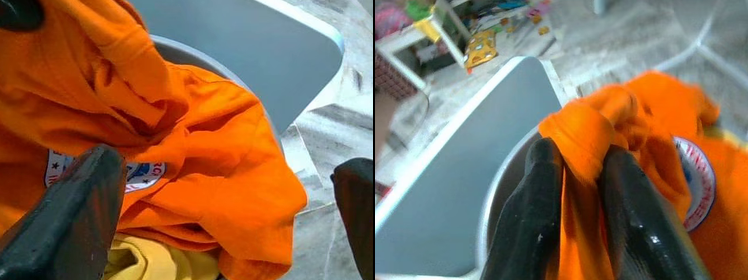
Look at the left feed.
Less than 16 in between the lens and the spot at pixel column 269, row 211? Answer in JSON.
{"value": true}
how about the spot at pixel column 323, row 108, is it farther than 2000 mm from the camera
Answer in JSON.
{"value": false}
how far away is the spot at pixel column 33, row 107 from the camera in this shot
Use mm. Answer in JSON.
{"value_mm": 204}
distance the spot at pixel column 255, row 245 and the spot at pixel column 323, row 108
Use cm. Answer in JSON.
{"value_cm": 107.0}
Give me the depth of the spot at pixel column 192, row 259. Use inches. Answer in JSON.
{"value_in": 9.6}
